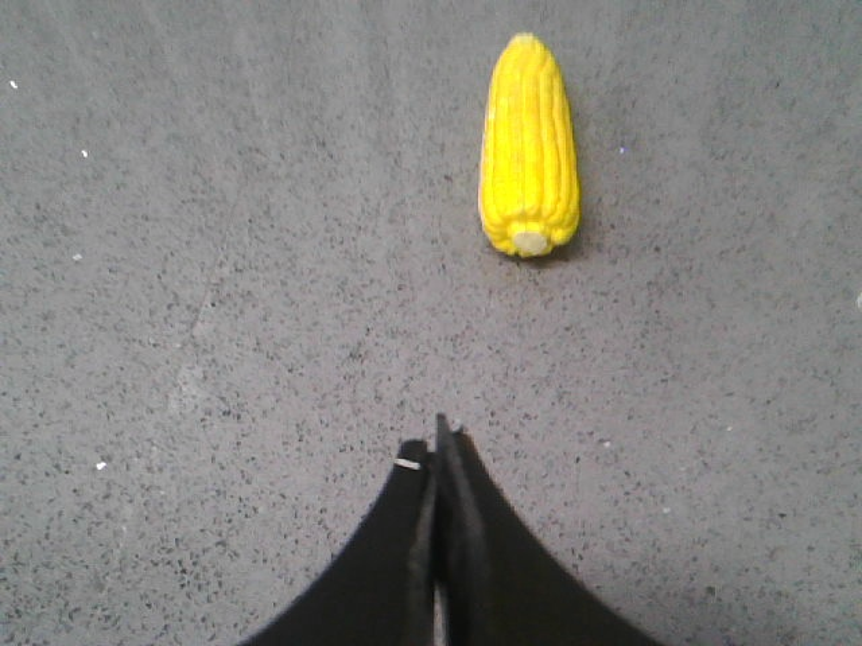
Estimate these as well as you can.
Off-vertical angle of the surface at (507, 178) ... 66°
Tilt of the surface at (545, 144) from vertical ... 81°
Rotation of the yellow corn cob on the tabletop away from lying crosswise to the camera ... 86°
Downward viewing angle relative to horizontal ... 54°
